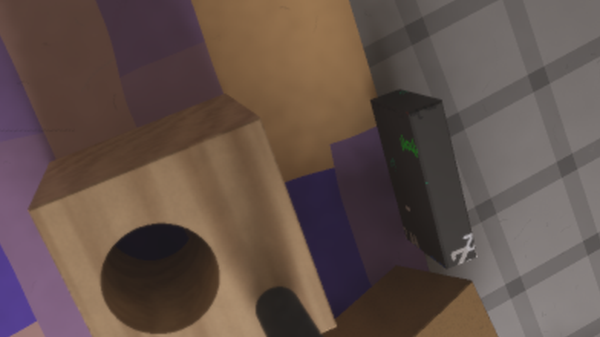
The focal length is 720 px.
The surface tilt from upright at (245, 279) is 90°.
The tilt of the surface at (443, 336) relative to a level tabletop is 20°.
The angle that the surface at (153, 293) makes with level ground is 90°.
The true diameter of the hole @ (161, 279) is 3.3cm.
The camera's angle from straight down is 18°.
